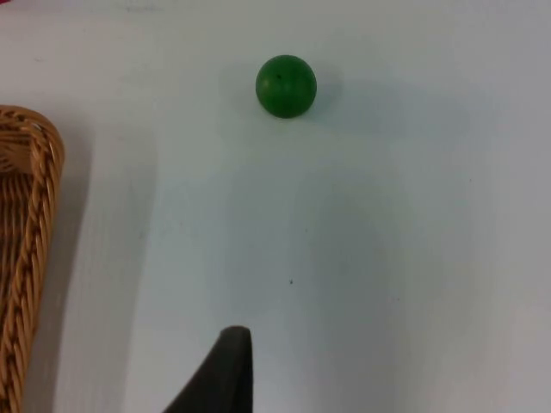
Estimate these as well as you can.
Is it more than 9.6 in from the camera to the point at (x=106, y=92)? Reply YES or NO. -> YES.
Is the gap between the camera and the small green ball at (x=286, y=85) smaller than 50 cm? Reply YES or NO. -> YES.
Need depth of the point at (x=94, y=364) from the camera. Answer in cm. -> 35.2 cm.
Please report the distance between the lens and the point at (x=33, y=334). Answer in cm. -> 31.5 cm.
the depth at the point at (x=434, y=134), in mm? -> 389 mm.
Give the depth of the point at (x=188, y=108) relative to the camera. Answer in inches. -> 15.8 in.
